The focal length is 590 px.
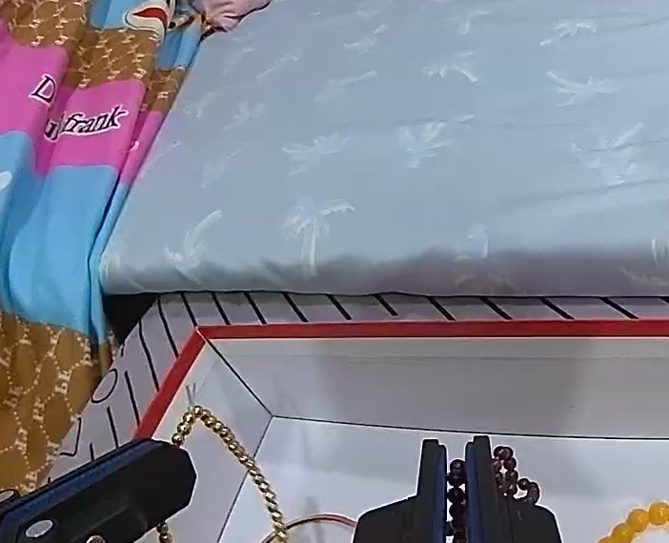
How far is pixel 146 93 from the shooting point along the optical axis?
1.794ft

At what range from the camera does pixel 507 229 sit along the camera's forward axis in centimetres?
24.9

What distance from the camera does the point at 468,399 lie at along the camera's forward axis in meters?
0.207

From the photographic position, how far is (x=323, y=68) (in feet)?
1.570

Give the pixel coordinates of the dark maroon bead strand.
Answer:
[508,470]

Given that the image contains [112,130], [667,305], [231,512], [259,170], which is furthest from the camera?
[112,130]

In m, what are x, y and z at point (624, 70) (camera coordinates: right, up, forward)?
(0.167, 0.124, 0.309)

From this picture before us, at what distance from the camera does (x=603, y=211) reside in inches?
9.16

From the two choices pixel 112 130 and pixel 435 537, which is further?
pixel 112 130

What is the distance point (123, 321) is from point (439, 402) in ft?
0.939

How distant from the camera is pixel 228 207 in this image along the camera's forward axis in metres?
0.365

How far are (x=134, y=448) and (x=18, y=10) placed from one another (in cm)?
60.2

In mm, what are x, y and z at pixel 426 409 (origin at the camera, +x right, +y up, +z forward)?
(35, -53, 222)

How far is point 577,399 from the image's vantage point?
184 millimetres

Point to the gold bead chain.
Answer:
(225, 512)

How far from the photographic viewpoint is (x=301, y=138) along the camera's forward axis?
393mm

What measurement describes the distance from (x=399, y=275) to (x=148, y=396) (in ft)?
0.546

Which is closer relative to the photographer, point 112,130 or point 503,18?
point 503,18

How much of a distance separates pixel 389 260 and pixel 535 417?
104 mm
